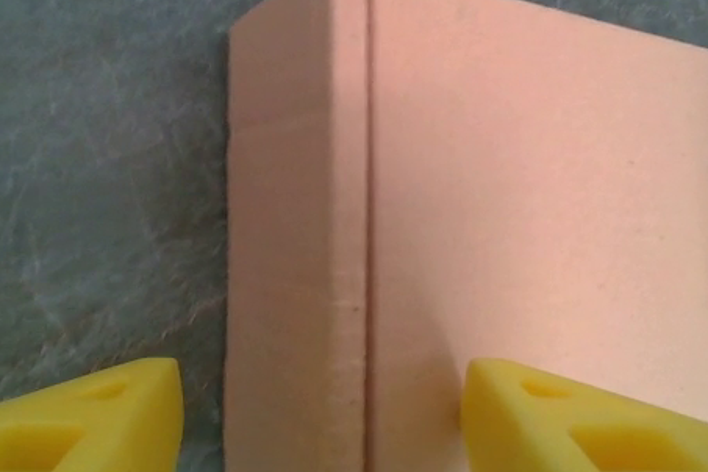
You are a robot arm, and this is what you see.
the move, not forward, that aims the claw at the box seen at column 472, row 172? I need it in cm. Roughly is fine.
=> Right by 2 centimeters, then up by 3 centimeters.
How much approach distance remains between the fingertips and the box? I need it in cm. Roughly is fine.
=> Roughly 2 centimeters.
